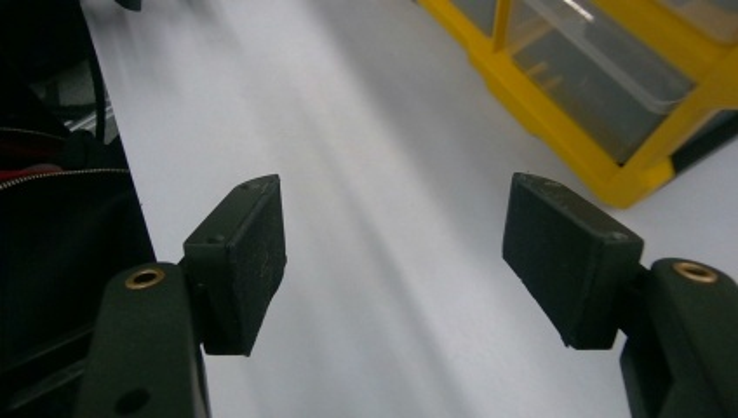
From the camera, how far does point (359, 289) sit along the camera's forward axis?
25.2 cm

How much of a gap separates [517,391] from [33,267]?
1.115 feet

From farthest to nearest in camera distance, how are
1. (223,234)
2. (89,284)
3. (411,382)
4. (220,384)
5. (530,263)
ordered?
1. (89,284)
2. (220,384)
3. (411,382)
4. (530,263)
5. (223,234)

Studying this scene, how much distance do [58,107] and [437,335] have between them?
1690mm

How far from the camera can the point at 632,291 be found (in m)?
0.071

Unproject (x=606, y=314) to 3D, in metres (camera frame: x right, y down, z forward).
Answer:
(0.048, 0.021, 0.075)

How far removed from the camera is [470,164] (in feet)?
0.884

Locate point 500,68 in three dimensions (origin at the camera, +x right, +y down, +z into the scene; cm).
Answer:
(9.3, -9.8, 26.5)

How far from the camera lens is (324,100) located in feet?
1.037

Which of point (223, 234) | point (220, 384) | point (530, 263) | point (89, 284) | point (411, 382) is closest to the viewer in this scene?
point (223, 234)

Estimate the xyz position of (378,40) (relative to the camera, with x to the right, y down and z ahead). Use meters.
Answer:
(0.009, -0.145, 0.327)

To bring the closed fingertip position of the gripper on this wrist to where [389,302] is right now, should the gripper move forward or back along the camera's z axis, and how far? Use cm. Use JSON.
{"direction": "forward", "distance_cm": 13.2}

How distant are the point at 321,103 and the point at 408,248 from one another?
0.145 meters

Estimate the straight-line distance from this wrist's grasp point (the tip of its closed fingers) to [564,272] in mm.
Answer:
47

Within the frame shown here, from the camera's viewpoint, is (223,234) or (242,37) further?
(242,37)

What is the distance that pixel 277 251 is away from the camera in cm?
9.8

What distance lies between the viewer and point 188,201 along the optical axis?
30.6 cm

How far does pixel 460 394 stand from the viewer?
0.712ft

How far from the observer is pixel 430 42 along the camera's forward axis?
12.42 inches

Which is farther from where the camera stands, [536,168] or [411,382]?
[536,168]

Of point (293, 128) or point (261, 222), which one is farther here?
point (293, 128)

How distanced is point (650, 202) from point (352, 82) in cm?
23.0

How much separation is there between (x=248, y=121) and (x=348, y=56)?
0.103 meters

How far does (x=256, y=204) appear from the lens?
0.086 m

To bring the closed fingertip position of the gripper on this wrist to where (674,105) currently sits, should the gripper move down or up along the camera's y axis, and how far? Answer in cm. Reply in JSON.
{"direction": "up", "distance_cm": 5.1}

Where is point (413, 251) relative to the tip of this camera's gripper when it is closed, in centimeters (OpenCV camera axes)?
(2.1, 2.2, 14.2)

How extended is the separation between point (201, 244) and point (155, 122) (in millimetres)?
333
